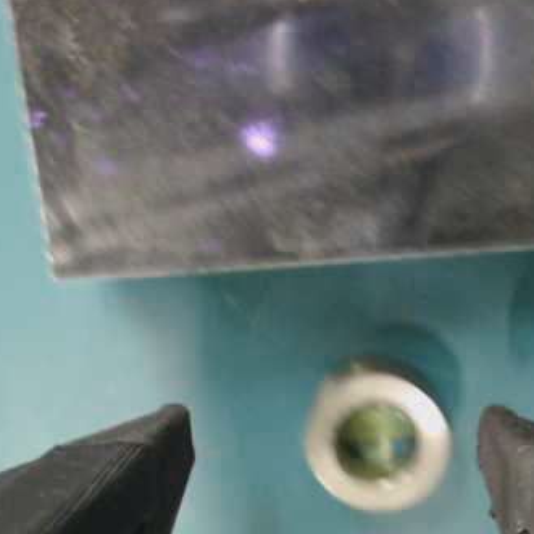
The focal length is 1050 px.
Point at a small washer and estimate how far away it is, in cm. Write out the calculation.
Pixel: (376, 439)
Edge pixels: (312, 413), (447, 467)
Size in pixels = √((447 - 312)² + (467 - 413)²) = 145 px
Actual size ≈ 2.6 cm
Depth = focal length × actual size / size in pixels = 1050 × 2.6 / 145 = 18.8 cm
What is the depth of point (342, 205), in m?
0.154
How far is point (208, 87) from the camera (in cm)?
15.0
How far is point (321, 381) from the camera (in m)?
0.189
